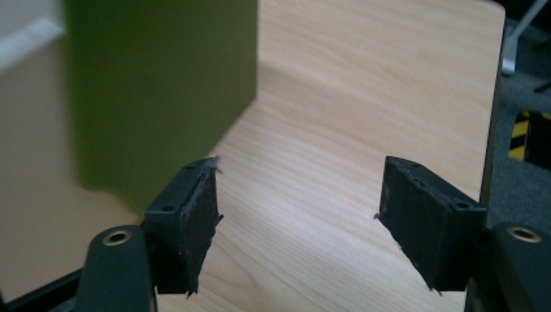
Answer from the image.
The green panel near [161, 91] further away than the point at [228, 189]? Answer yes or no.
No
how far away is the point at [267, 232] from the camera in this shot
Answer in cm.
17.0 centimetres
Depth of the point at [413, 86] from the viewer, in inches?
10.5 inches
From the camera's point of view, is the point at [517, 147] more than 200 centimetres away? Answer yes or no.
No
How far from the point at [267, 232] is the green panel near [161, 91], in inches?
3.9 inches
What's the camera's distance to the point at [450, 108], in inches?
9.9 inches
